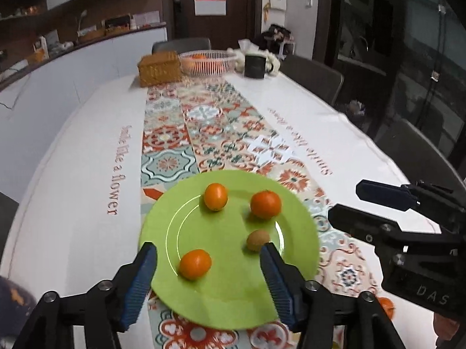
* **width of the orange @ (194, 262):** 3 cm.
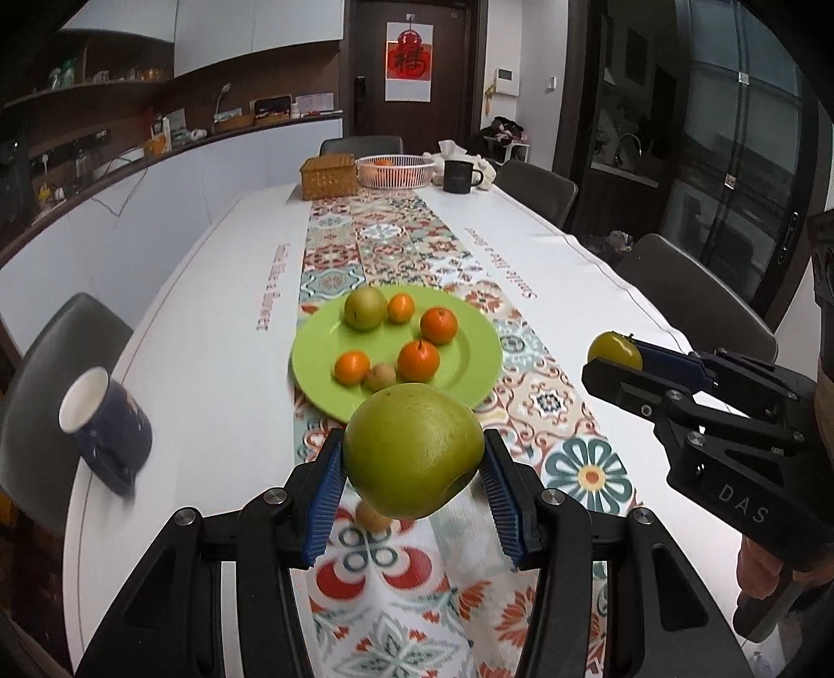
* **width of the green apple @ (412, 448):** 4 cm.
